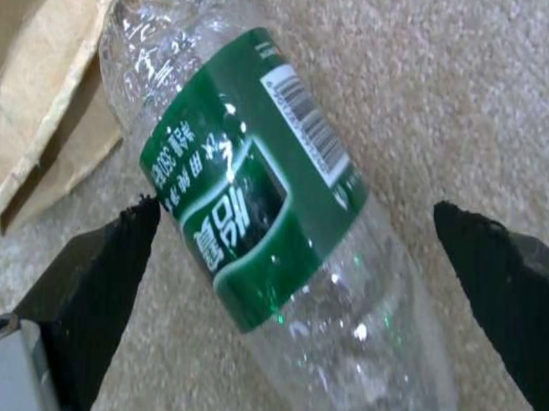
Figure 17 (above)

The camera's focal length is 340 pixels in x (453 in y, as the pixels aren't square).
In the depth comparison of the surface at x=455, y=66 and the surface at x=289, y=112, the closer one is the surface at x=289, y=112.
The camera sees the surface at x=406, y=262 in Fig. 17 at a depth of 4.5in.
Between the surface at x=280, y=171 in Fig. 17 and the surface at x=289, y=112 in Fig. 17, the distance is 0.6in.
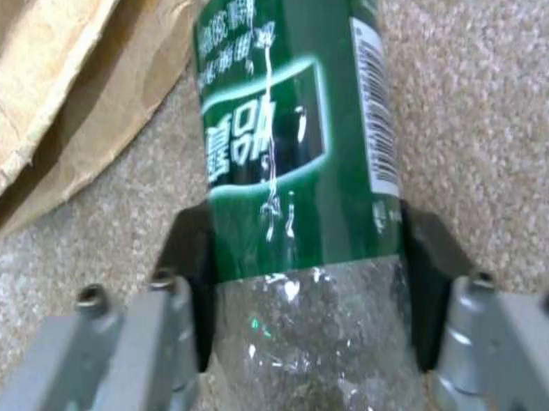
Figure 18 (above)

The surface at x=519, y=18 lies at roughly 5.1in from the camera.
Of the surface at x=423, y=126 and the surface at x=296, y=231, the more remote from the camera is the surface at x=423, y=126.
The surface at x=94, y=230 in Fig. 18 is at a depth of 5.8in.
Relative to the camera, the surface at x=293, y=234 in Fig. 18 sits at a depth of 3.3in.
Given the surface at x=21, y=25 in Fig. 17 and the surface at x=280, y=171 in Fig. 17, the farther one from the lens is the surface at x=21, y=25 in Fig. 17.
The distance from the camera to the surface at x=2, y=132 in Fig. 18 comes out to 4.7in.
